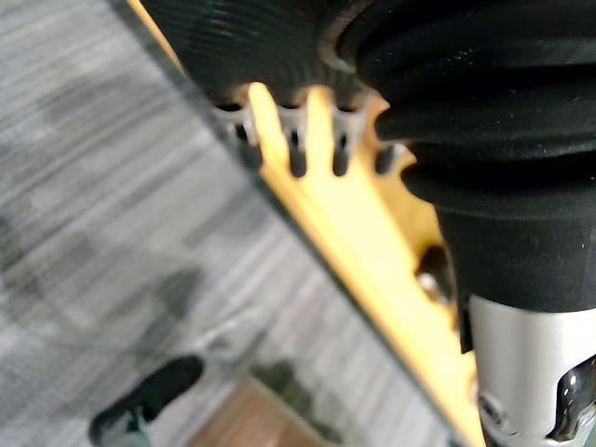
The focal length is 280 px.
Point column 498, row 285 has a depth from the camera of 0.079 metres.
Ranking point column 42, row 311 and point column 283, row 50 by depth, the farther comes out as point column 42, row 311.
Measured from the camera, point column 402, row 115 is 0.066 metres away.
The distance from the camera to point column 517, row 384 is 0.092 metres.
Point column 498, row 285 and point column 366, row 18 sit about 0.075 metres from each other.
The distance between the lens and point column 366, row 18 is 0.061 metres.
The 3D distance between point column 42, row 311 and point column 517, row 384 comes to 0.591 metres.
